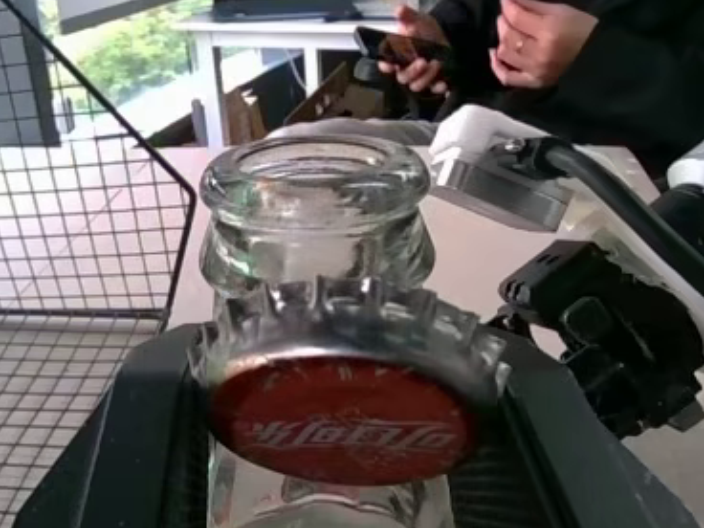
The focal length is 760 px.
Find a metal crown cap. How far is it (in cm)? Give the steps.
Position in the image: (360, 381)
Edge pixels: (195, 376), (501, 387)
Span in pixels = √((501 − 195)² + (387 − 376)²) = 306 px
Actual span ≈ 3.0 cm
Distance from the camera = focal length × actual span ÷ span in pixels = 760 × 3.0 ÷ 306 = 7.5 cm
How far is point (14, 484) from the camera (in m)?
0.281
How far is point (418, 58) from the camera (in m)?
0.877
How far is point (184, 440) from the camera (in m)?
0.072
